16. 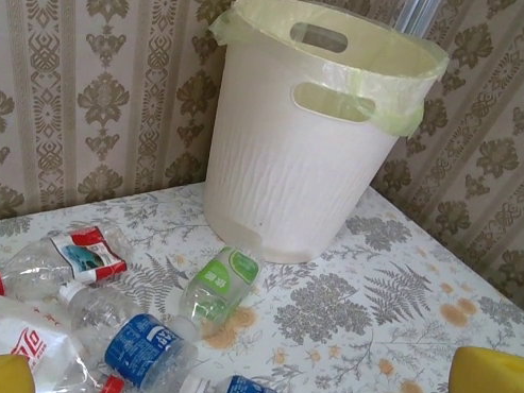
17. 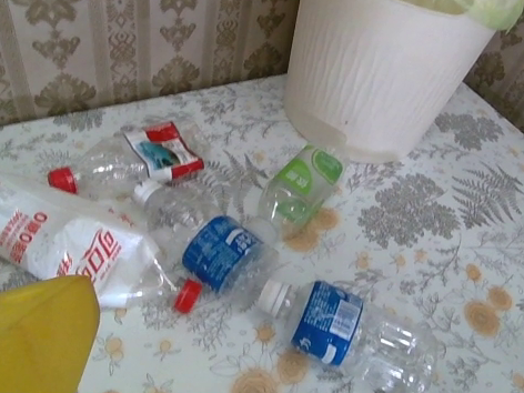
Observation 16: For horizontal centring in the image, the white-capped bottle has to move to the right.
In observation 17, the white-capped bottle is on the right.
